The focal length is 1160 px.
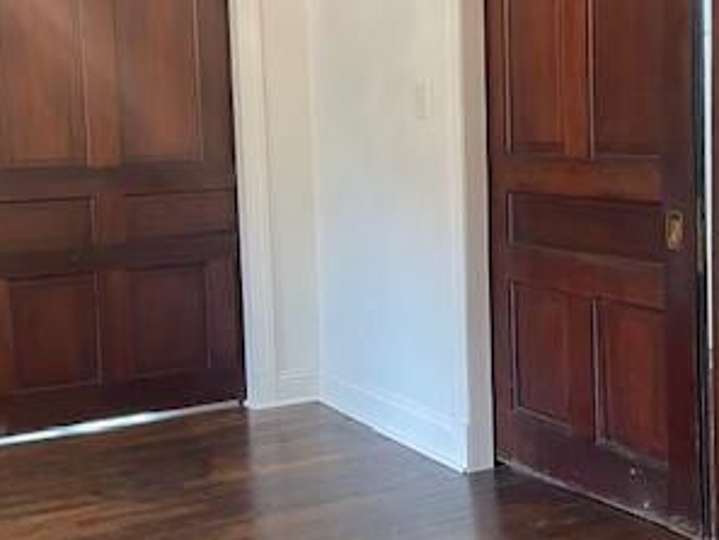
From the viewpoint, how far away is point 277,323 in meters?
4.71

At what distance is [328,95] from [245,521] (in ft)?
5.87

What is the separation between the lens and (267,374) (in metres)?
4.70

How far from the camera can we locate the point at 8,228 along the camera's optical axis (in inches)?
169

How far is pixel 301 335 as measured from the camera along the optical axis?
476cm

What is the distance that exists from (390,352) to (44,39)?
1.71 meters

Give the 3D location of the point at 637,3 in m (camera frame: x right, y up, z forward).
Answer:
(0.74, 0.71, 3.06)

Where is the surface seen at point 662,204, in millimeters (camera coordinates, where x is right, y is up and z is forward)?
(801, 173, 3056)

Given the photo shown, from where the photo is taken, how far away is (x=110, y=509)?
354 centimetres

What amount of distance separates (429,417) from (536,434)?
449mm

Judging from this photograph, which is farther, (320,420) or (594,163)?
(320,420)

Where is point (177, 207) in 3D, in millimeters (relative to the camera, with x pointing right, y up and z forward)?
(-710, 248, 4553)

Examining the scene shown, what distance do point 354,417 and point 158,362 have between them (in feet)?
2.64

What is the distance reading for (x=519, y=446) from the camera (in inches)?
147

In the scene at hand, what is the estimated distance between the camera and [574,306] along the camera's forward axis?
3.45m

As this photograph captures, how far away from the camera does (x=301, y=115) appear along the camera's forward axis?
4623mm

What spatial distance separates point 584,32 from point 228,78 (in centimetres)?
175

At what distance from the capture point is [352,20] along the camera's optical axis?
424cm

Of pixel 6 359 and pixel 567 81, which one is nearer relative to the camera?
pixel 567 81

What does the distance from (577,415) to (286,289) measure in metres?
1.59

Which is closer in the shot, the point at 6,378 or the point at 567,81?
the point at 567,81
